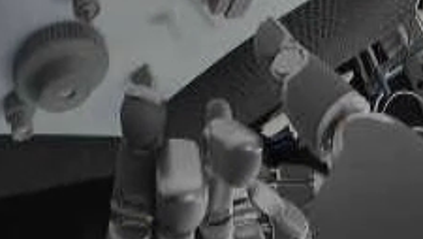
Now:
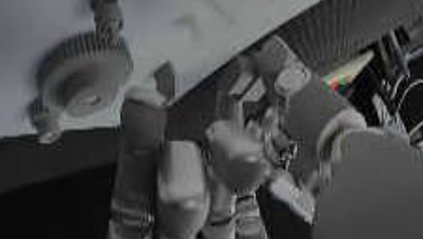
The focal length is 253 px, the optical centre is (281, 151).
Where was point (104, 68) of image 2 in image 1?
[80, 59]
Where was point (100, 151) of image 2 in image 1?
[78, 164]
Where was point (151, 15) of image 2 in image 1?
[129, 9]
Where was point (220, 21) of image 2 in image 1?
[198, 22]
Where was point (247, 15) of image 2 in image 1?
[224, 17]
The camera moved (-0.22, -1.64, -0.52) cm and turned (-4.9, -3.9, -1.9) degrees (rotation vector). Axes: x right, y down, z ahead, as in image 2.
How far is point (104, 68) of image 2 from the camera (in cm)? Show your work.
In image 1: (80, 59)
Lens distortion: too large to triangulate
Depth ≈ 12.0 cm
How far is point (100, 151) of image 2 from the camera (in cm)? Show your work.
In image 1: (78, 164)
Lens distortion: too large to triangulate
Depth ≈ 26.6 cm
